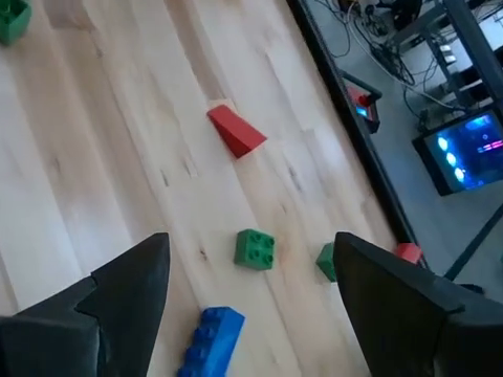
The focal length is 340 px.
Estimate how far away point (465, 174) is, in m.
2.46
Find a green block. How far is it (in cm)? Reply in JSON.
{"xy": [255, 249], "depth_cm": 31.6}
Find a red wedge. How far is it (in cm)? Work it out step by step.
Position in the image: (236, 128)
Edges: (220, 137), (246, 120)
Span in pixels = sqrt((246 - 220)^2 + (137 - 120)^2) = 31 px
Physical span ≈ 3.4 cm
Depth = focal length * physical span / span in pixels = 340 * 3.4 / 31 = 37.3 cm
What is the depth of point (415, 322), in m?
0.07
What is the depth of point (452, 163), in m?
2.48
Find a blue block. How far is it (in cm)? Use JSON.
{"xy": [214, 330], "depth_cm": 26.3}
